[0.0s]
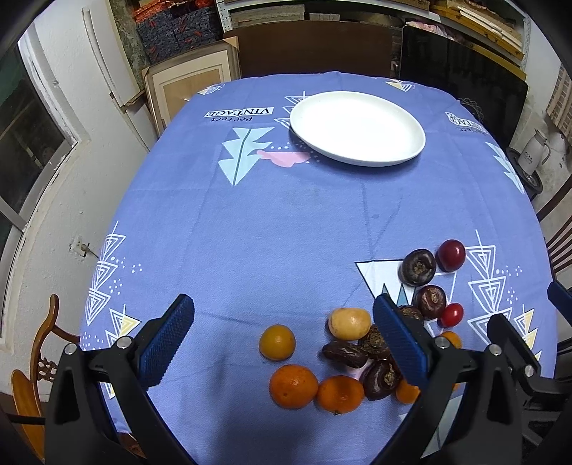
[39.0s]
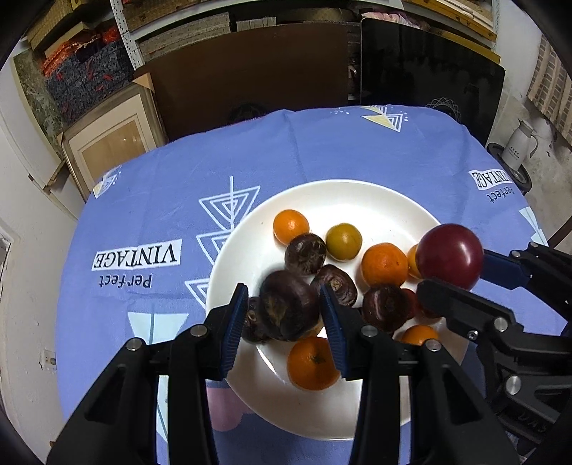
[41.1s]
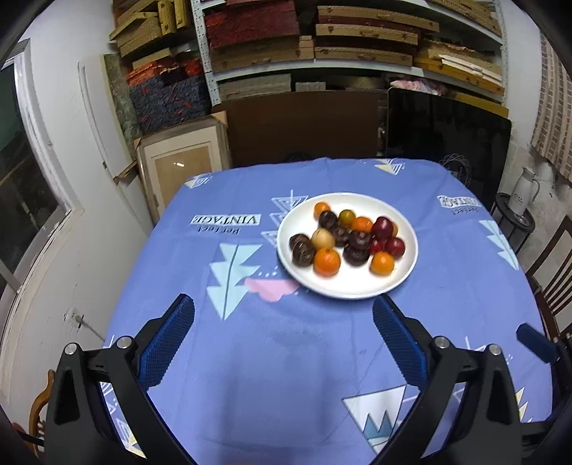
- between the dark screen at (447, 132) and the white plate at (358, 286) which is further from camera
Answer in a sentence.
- The dark screen, it's more distant.
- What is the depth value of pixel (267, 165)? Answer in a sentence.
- I'd estimate 66.2 cm.
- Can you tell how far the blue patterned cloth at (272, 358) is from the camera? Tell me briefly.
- 27.1 cm from the camera.
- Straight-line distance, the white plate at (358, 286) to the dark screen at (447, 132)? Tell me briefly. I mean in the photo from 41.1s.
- Around 114.3 cm, point to point.
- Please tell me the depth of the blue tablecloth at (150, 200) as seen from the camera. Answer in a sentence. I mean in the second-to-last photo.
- The blue tablecloth at (150, 200) sits about 30.0 cm away.
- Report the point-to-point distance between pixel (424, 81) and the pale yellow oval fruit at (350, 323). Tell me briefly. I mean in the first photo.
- Around 127.3 cm.
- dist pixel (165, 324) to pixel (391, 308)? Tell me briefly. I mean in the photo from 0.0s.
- 10.3 cm
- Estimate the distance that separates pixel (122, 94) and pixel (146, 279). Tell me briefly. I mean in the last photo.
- Around 134.1 cm, point to point.
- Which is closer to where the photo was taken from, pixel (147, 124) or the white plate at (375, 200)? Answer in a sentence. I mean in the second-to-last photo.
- The white plate at (375, 200) is nearer the lens.
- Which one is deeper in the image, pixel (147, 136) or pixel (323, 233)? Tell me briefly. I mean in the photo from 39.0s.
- Pixel (147, 136), by depth.
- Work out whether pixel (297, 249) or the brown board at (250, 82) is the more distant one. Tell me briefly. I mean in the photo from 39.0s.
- The brown board at (250, 82), I'd say.
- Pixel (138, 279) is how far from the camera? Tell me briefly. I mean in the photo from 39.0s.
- Roughly 23.1 cm.
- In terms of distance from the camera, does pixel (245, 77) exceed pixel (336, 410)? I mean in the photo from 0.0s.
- yes
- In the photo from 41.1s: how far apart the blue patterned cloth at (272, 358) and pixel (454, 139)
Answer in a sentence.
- It comes to 134.9 cm.
